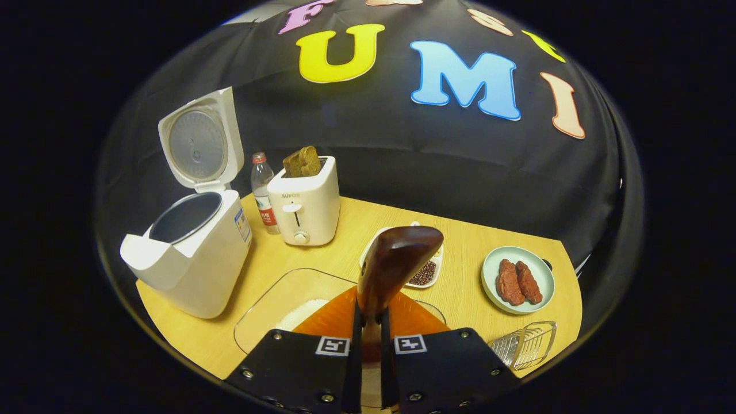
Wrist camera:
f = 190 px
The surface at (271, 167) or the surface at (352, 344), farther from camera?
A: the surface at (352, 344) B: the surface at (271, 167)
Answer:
B
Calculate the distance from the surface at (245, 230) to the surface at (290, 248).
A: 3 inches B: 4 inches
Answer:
B
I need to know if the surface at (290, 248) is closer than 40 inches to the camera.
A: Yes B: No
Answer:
A
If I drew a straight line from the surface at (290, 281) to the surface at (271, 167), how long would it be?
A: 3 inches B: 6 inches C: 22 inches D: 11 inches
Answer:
C
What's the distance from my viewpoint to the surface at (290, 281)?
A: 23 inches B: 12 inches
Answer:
B
